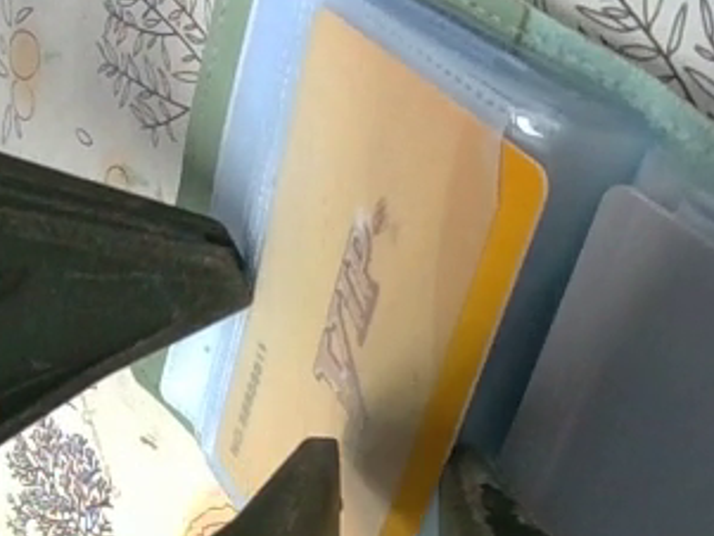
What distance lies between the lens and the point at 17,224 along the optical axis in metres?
0.156

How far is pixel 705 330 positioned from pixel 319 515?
0.159 feet

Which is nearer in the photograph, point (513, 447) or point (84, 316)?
point (513, 447)

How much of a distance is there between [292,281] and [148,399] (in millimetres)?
69

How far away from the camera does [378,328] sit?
0.145m

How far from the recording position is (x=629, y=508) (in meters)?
0.125

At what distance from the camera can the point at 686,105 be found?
0.426ft

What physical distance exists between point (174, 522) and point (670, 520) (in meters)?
0.125

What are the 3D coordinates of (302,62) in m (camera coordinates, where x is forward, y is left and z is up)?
(0.157, 0.008, 0.031)

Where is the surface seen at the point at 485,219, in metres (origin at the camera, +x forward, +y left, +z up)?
(0.127, -0.016, 0.006)

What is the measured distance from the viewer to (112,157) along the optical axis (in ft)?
0.709

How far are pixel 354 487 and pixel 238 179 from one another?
0.057 m

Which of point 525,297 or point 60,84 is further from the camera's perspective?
point 60,84

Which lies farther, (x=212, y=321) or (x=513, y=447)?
(x=212, y=321)

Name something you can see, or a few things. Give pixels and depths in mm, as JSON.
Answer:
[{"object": "orange card", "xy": [373, 278], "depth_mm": 146}, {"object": "grey card", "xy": [705, 397], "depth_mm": 115}]

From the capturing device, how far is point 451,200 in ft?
0.432

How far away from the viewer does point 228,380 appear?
184 millimetres

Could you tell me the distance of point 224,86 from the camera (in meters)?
0.185
